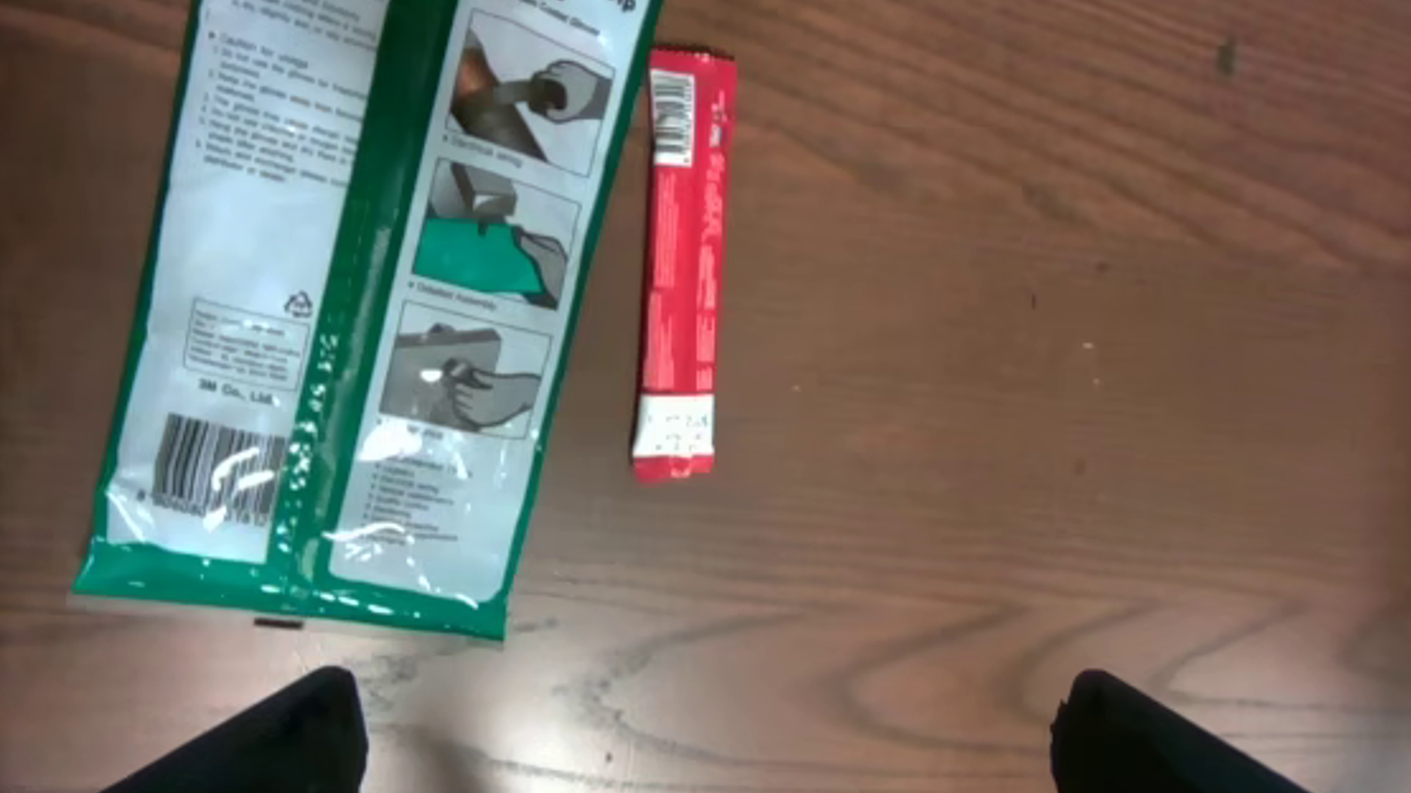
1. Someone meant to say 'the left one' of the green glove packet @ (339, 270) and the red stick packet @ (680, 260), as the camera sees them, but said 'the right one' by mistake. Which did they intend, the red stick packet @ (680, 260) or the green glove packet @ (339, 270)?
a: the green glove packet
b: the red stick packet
a: the green glove packet
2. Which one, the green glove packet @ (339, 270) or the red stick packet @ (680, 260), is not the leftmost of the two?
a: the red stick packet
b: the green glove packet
a: the red stick packet
